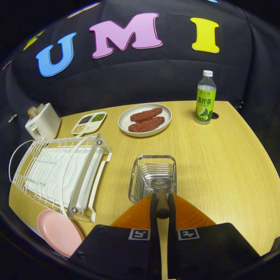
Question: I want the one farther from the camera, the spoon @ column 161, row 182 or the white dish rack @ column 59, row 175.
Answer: The white dish rack is the more distant one.

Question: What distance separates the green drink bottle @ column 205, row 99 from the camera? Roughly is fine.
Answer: 34 centimeters, roughly.

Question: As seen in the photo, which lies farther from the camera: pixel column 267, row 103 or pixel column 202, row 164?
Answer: It would be pixel column 267, row 103.

